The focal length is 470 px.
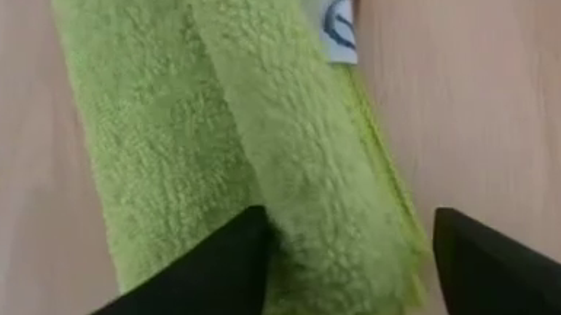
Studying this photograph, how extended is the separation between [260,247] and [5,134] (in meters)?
0.106

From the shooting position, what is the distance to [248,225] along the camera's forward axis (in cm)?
9.6

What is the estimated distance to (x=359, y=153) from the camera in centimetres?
10.1

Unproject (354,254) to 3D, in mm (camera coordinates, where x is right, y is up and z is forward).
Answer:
(15, -20, 96)

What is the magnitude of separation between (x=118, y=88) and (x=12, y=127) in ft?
0.178

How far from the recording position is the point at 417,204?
0.452ft

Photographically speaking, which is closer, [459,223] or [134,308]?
[134,308]

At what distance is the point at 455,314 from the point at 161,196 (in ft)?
0.234

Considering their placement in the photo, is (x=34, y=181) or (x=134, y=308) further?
(x=34, y=181)

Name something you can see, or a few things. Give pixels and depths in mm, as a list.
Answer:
- small white tag (338, 21): 114 mm

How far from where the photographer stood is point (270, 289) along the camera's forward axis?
10.3 cm

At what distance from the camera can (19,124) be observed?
0.154 metres

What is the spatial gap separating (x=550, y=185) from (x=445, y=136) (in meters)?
0.034

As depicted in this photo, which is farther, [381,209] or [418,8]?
[418,8]

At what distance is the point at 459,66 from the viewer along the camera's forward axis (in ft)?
0.463

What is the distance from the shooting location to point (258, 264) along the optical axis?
0.089m

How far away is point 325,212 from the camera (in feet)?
0.318

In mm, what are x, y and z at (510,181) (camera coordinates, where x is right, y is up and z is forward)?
(69, -7, 136)
